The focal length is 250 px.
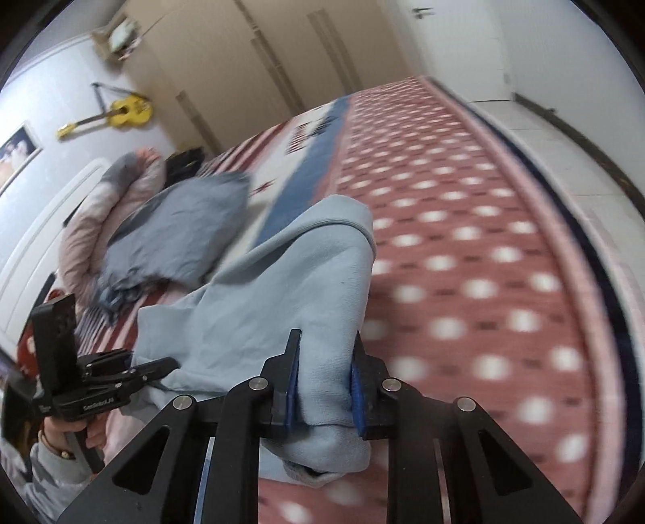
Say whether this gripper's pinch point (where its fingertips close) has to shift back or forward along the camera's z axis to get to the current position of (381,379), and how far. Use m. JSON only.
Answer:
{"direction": "back", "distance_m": 0.048}

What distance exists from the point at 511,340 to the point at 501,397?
0.040m

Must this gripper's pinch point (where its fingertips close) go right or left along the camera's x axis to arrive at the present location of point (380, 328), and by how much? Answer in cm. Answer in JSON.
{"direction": "right", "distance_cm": 4.5}

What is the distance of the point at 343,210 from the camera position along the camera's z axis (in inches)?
5.41

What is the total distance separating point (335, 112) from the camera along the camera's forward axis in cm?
69.7

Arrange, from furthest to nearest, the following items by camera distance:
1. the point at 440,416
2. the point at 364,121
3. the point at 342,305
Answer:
the point at 364,121 > the point at 342,305 > the point at 440,416

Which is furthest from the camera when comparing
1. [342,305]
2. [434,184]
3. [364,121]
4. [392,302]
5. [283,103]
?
[283,103]

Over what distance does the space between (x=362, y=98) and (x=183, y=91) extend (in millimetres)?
1748

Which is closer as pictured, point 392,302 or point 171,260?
point 392,302

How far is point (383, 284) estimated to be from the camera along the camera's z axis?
0.685 ft

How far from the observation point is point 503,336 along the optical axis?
0.131 meters

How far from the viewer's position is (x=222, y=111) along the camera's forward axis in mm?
1591

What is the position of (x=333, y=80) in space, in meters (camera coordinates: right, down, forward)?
(0.094, -1.360, 1.351)

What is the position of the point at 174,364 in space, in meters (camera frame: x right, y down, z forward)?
(-0.143, 0.089, 0.201)

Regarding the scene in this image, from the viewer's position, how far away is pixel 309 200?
1.204 feet

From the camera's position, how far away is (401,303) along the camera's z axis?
188 mm

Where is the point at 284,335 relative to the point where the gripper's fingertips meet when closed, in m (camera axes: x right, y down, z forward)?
(-0.022, -0.002, 0.008)

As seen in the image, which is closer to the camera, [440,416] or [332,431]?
[440,416]

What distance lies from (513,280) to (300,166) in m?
0.449

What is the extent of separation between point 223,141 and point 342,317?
2.250m

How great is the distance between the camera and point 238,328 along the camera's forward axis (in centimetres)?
16.9

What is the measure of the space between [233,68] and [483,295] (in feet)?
6.741

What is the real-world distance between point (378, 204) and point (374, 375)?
240 millimetres

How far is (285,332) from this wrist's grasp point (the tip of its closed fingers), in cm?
2.3

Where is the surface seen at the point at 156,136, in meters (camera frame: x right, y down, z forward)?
(-1.559, -1.302, 1.706)

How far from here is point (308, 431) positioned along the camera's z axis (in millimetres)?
88

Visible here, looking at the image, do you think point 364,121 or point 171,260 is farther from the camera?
point 364,121
